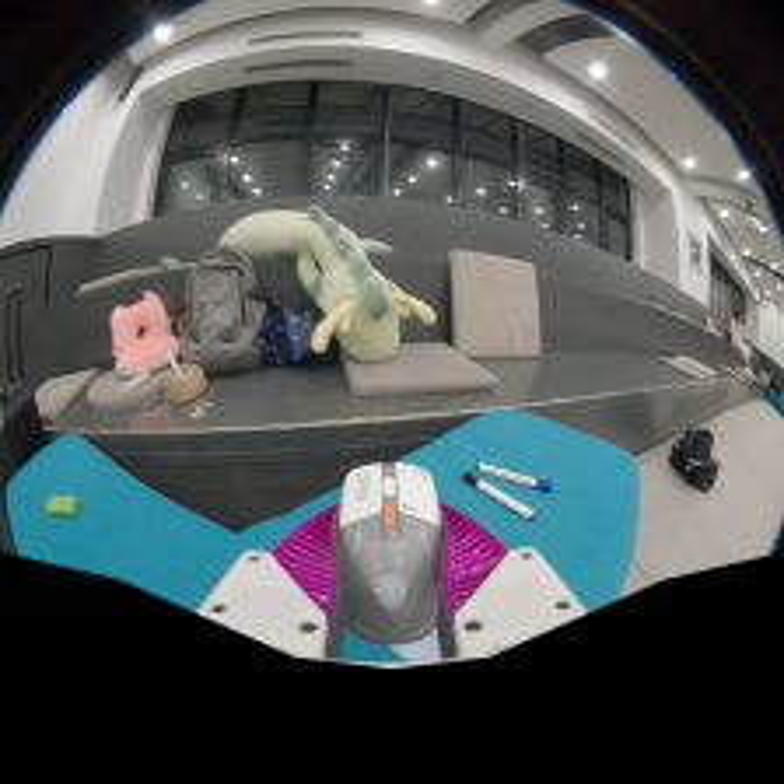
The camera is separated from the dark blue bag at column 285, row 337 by ninety-nine centimetres.
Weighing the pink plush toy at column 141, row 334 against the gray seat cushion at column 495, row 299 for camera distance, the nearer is the pink plush toy.
